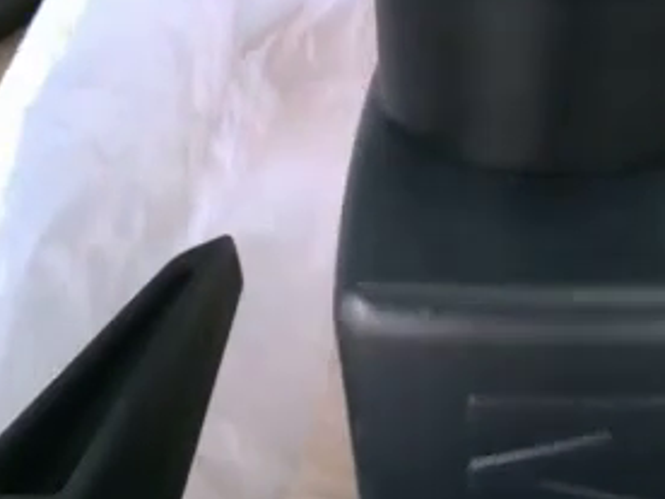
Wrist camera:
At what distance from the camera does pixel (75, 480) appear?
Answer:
8.1 centimeters.
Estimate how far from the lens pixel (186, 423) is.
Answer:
10.4 centimeters.
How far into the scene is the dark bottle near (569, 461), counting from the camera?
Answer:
5.8 centimeters.
